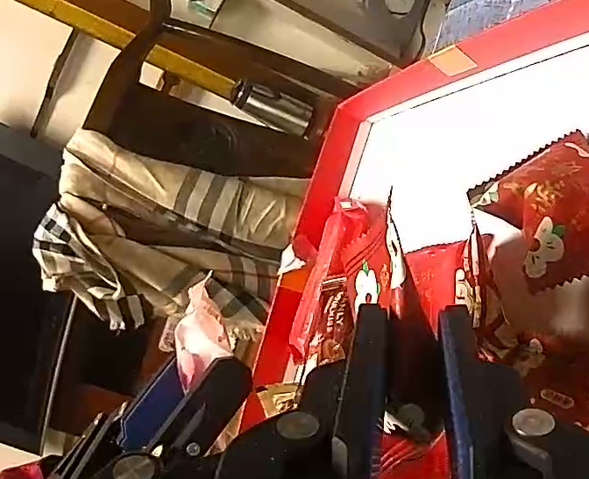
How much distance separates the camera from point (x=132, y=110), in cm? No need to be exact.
That's 78 cm.

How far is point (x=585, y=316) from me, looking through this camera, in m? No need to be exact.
Maybe 0.16 m.

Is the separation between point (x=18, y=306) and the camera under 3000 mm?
Yes

